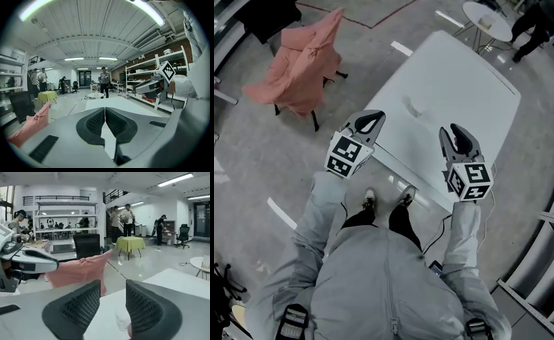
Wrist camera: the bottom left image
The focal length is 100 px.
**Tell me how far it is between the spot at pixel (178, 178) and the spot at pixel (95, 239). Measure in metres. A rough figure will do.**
The estimated distance from the spot at pixel (95, 239) to the spot at pixel (178, 178) is 3.1 m.

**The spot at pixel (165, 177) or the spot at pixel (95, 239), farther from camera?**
Measured from the camera, the farther of the spot at pixel (165, 177) and the spot at pixel (95, 239) is the spot at pixel (165, 177).

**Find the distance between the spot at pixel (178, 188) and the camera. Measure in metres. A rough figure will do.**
The camera is separated from the spot at pixel (178, 188) by 3.2 m.

